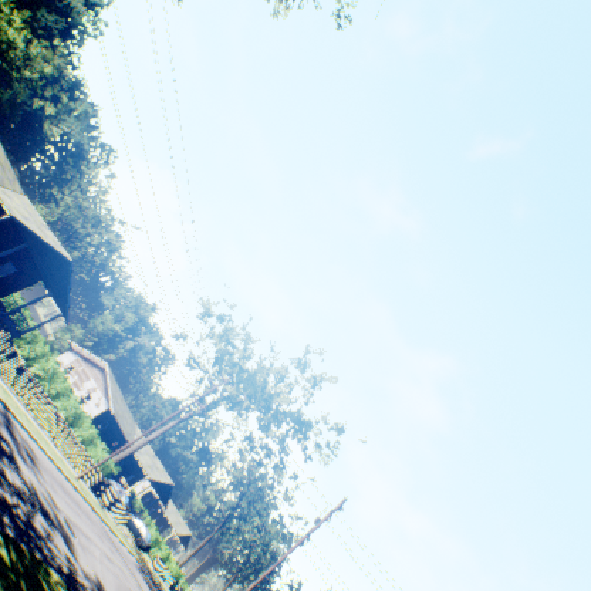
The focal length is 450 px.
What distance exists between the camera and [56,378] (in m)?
39.8

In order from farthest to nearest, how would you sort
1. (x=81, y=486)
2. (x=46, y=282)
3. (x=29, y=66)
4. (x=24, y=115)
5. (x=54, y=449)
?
(x=24, y=115)
(x=29, y=66)
(x=46, y=282)
(x=81, y=486)
(x=54, y=449)

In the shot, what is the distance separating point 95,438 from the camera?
1444 inches

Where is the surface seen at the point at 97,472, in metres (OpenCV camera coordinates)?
(-14.89, 13.13, 33.87)

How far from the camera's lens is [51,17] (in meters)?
66.3

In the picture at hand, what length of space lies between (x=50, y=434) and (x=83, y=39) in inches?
2913

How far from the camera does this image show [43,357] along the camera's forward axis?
41.2 m

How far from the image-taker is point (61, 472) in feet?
82.3

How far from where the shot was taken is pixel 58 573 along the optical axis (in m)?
13.2

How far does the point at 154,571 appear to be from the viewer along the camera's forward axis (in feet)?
165

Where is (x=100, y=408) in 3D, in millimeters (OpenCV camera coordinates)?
(-22014, 12552, 50597)

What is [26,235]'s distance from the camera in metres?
30.5

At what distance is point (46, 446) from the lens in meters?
23.9

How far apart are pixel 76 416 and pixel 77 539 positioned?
22.1 m

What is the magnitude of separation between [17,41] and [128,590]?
57291mm

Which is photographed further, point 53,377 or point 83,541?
point 53,377

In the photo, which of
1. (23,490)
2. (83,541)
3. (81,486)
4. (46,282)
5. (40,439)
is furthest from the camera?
(46,282)

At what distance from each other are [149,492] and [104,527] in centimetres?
5182

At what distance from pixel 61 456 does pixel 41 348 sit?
56.8 ft

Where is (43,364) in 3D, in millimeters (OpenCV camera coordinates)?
(-22989, 6188, 40748)

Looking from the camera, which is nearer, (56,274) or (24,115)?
(56,274)

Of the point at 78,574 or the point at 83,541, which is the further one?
the point at 83,541

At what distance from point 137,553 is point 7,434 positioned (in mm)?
30720
